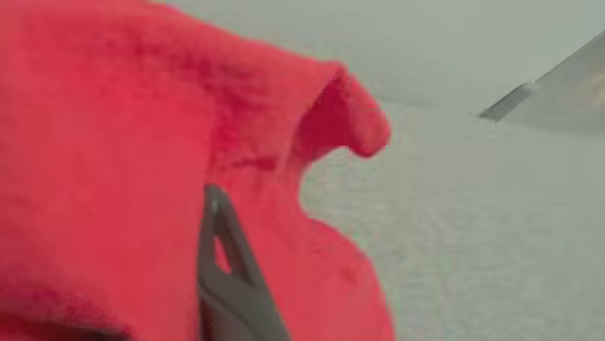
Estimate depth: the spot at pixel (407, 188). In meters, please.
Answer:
0.336 meters, roughly.
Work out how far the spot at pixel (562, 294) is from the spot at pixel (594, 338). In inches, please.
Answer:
approx 1.1 inches
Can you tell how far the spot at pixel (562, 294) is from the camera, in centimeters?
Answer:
Roughly 36.7 centimeters from the viewpoint.
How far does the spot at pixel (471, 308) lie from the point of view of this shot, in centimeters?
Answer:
Approximately 29.7 centimeters.
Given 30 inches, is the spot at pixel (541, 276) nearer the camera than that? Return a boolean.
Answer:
true
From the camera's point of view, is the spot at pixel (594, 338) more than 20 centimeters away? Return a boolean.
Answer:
true
